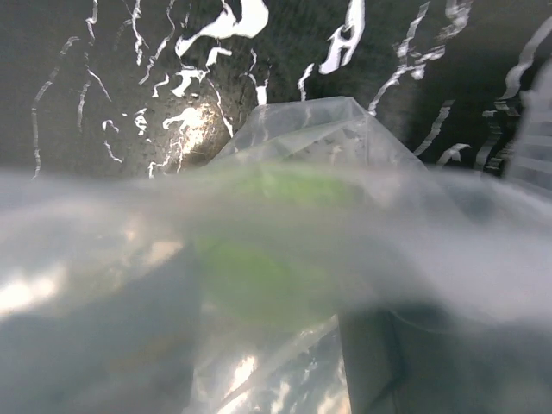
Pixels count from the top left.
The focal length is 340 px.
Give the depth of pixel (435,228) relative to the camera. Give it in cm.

Its depth is about 12.8 cm.

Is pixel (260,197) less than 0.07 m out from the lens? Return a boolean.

false

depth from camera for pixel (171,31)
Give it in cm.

It's roughly 16.6 cm from the lens.

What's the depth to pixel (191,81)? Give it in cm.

Estimated at 17.3 cm.

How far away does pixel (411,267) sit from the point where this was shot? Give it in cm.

Close to 12.2 cm.

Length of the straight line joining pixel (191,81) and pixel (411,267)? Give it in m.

About 0.137 m, straight-line.

